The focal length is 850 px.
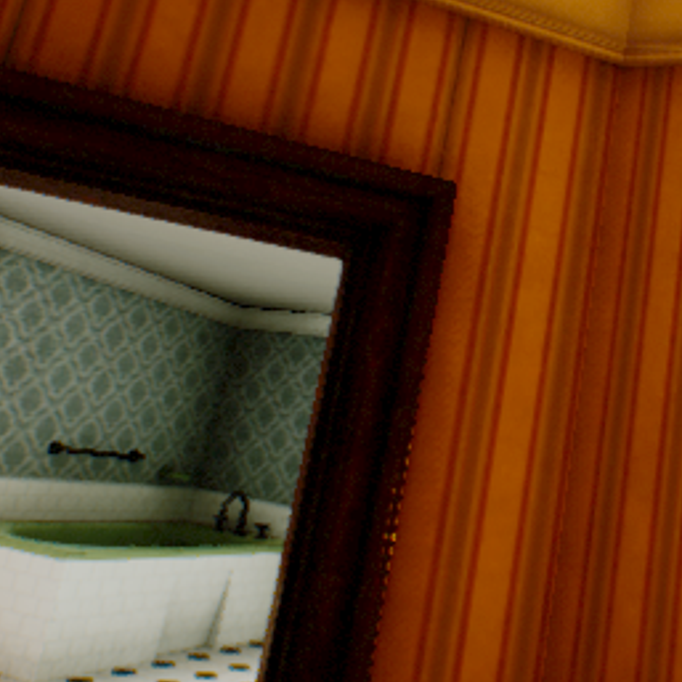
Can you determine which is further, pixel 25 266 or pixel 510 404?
pixel 25 266

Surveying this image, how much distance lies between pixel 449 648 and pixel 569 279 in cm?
96

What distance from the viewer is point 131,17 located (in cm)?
214

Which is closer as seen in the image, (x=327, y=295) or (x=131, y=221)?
(x=131, y=221)

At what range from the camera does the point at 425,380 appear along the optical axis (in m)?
2.14

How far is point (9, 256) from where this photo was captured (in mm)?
7709

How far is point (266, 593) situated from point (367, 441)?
7.00 meters

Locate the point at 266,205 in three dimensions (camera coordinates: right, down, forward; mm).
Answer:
(-154, -322, 2040)

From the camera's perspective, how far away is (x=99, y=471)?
8789 millimetres

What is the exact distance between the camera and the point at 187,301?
30.8 feet

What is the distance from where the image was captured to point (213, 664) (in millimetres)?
7490

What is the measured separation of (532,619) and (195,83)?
1.55 m

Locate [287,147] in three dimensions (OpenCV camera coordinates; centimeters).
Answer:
(-11, -45, 200)

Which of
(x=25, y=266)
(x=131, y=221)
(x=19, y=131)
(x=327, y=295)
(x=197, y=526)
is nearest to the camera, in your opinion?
(x=19, y=131)

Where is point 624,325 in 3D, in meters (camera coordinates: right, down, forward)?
(0.76, -0.04, 2.16)

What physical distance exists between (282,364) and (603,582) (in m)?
7.78

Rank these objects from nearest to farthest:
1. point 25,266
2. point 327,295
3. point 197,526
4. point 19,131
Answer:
point 19,131, point 25,266, point 327,295, point 197,526

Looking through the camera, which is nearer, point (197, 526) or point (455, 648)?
point (455, 648)

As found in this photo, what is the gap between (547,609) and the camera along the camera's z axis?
213 centimetres

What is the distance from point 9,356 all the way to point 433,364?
6.37 m

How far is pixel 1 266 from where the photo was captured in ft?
25.1

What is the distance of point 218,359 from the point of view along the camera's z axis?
32.7 ft

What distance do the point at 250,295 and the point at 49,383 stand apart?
80.7 inches
